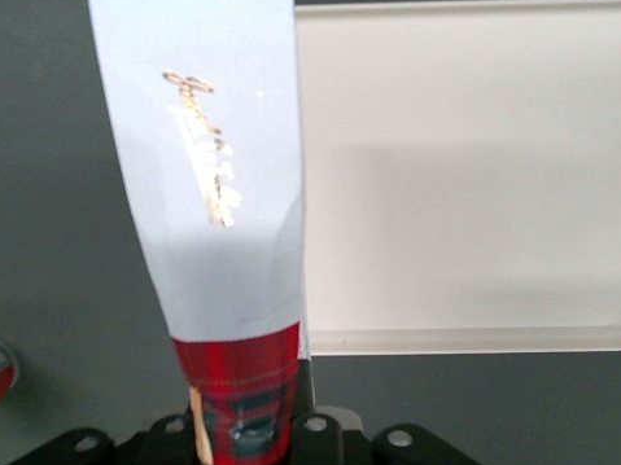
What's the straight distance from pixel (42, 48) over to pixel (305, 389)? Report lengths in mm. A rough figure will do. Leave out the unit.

382

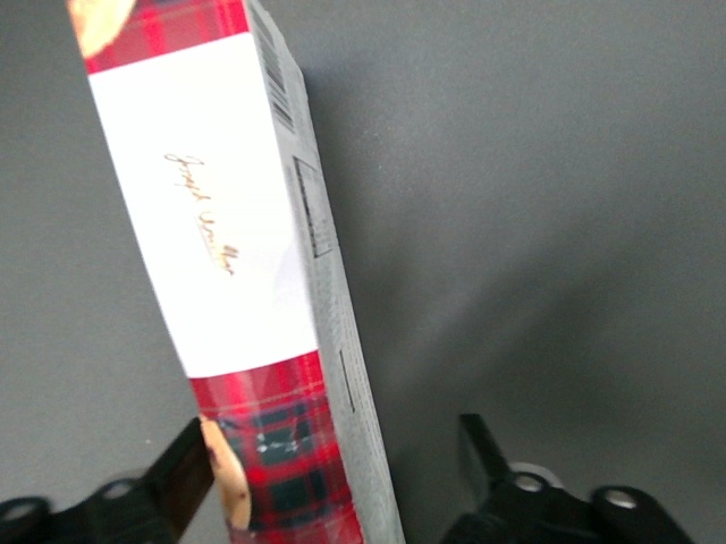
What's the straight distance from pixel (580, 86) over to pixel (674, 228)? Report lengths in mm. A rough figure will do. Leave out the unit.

68

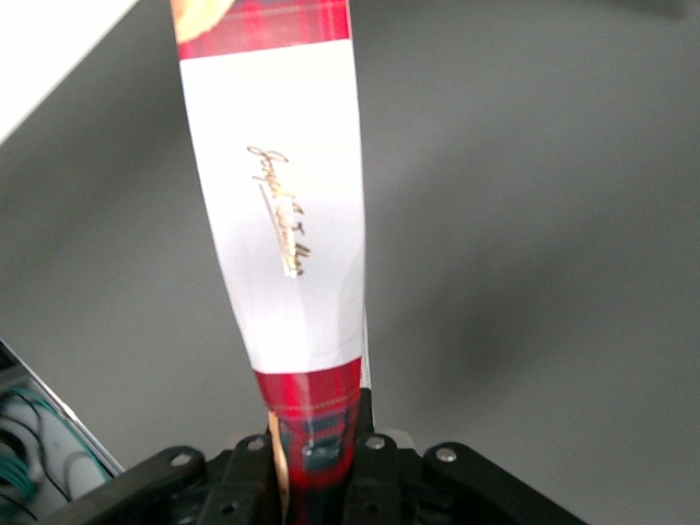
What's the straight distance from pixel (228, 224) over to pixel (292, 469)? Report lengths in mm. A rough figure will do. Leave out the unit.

61

